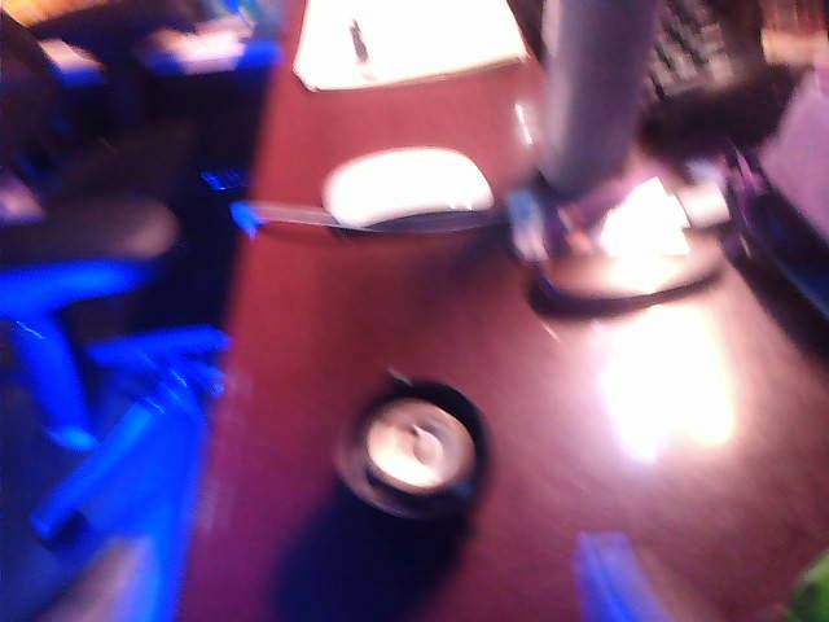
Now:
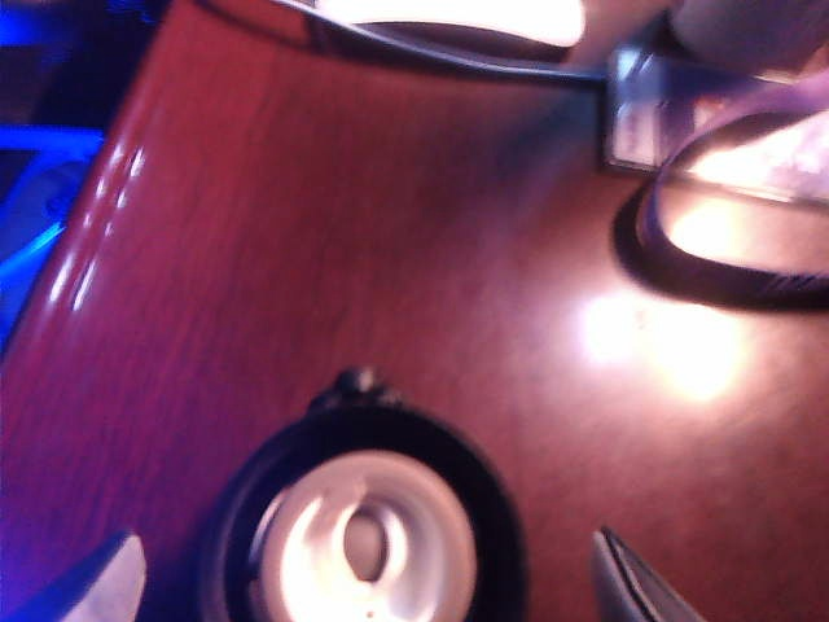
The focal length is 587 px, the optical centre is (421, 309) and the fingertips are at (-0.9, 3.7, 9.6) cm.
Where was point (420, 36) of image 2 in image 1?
[400, 224]
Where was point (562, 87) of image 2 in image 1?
[488, 231]
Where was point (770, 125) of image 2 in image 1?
[601, 212]
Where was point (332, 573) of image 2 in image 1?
[409, 459]
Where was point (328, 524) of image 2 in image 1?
[402, 439]
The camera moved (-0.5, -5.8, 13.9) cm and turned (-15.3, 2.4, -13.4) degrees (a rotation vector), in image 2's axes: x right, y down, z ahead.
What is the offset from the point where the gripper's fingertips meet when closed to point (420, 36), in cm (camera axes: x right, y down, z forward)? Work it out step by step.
In image 1: (400, 224)
Lens distortion: small, but the parallax is too slight for a reliable depth
Depth ≈ 24.0 cm
Right of the camera ≈ -0.1 cm
Down from the camera ≈ -11.0 cm
From the fingertips = (right, down, depth) − fingertips = (-0.1, -11.0, 24.0) − (-0.9, 3.7, 9.6) = (0.8, -14.7, 14.4) cm
Would closing now pinch that exact spot? no
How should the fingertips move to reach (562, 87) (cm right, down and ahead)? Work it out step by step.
In image 1: (488, 231)
Lens distortion: small
Corrected for the turn = (488, 231) rotated by (15.3, -2.4, 13.4) degrees = (504, 80)
Parallax in x = 504 − 562 = -58 px
Pixels from centre = 504 − 421 = 83 px
Depth = (focal length × move right − pixels from centre × move ahead) / parallax = (587 × (-0.5) − 83 × 13.9) / (-58) = (-293.5 − 1153.7) / (-58) = -1447.2 / (-58) = 25.0 cm
Right of the camera = (x − centre x) × depth / focal length = (562 − 421) × 25.0 / 587 = 6.0 cm
Down from the camera = (y − centre y) × depth / focal length = (87 − 309) × 25.0 / 587 = -9.5 cm
From the fingertips = (right, down, depth) − fingertips = (6.0, -9.5, 25.0) − (-0.9, 3.7, 9.6) = (6.9, -13.2, 15.4) cm
Would closing now pinch that exact spot? no
